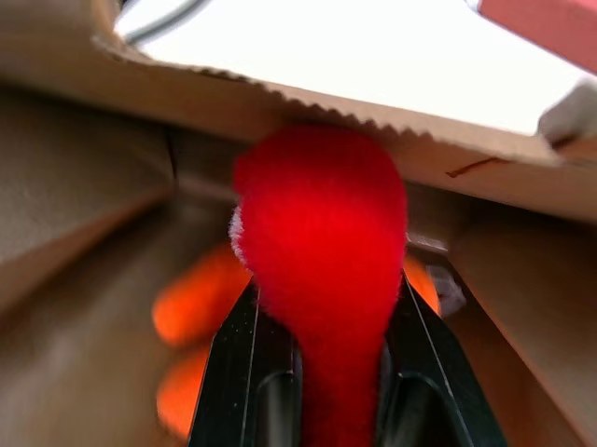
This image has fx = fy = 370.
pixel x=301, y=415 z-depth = 6.4 cm
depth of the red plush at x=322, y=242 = 5.8 cm
